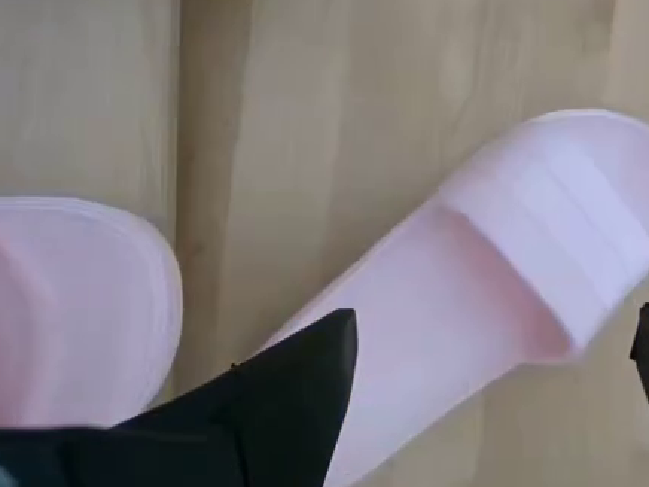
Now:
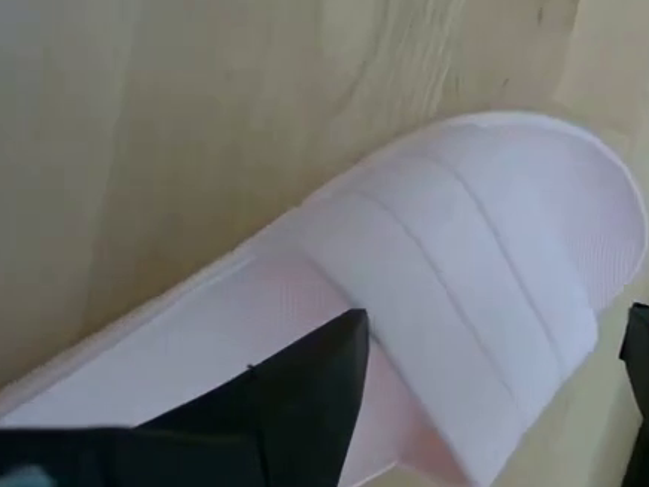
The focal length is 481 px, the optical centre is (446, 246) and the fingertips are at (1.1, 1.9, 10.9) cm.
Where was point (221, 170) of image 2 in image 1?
[391, 175]
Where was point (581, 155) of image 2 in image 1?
[628, 134]
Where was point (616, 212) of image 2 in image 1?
out of view
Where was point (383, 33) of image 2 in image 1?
[477, 78]
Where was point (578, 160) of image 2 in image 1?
[626, 137]
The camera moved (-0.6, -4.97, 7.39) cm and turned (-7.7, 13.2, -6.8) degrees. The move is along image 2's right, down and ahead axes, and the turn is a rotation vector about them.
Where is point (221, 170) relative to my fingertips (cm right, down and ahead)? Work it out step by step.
In image 1: (391, 175)
Lens distortion: small
Corrected for the turn = (391, 175) rotated by (7.7, -13.2, 6.8) degrees = (284, 88)
Shift in y = 88 - 170 = -82 px
Pixels from centre = 88 - 246 = -158 px
Depth = (focal length × move down - pixels from centre × move ahead) / shift = (481 × (-4.97) - (-158) × 7.39) / (-82) = (-2390.57 - (-1167.62)) / (-82) = -1222.95 / (-82) = 14.9 cm
Right of the camera = (x - centre x) × depth / focal length = (221 - 446) × 14.9 / 481 = -7.0 cm
Down from the camera = (y - centre y) × depth / focal length = (170 - 246) × 14.9 / 481 = -2.4 cm
Offset = (right, down, depth) - fingertips = (-7.0, -2.4, 14.9) - (1.1, 1.9, 10.9) = (-8.1, -4.3, 4.0) cm
If I closed now, would that point be between the fingertips? no
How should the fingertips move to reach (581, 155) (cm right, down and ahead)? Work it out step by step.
In image 1: (628, 134)
Lens distortion: small
Corrected for the turn = (628, 134) rotated by (7.7, -13.2, 6.8) degrees = (529, 88)
Shift in y = 88 - 155 = -67 px
Pixels from centre = 88 - 246 = -158 px
Depth = (focal length × move down - pixels from centre × move ahead) / shift = (481 × (-4.97) - (-158) × 7.39) / (-67) = (-2390.57 - (-1167.62)) / (-67) = -1222.95 / (-67) = 18.3 cm
Right of the camera = (x - centre x) × depth / focal length = (581 - 446) × 18.3 / 481 = 5.1 cm
Down from the camera = (y - centre y) × depth / focal length = (155 - 246) × 18.3 / 481 = -3.5 cm
Offset = (right, down, depth) - fingertips = (5.1, -3.5, 18.3) - (1.1, 1.9, 10.9) = (4.0, -5.4, 7.4) cm
If I closed now, would that point be between the fingertips? no
